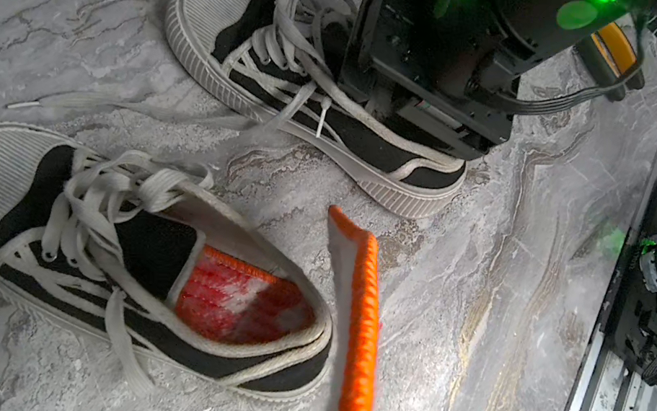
The spot at pixel (104, 280) lies at roughly 24 centimeters from the camera.
The spot at pixel (316, 190) lies at roughly 37 centimeters from the camera.
The spot at pixel (518, 275) lies at roughly 40 centimeters from the camera.
The spot at pixel (475, 61) lies at roughly 26 centimeters from the camera.
The spot at pixel (221, 24) lies at roughly 38 centimeters from the camera.
The spot at pixel (123, 3) lies at roughly 37 centimeters from the camera.
The scene depth at the spot at pixel (416, 346) is 36 centimeters.
The vector from the spot at pixel (316, 190) to the spot at pixel (123, 3) has a length of 19 centimeters.
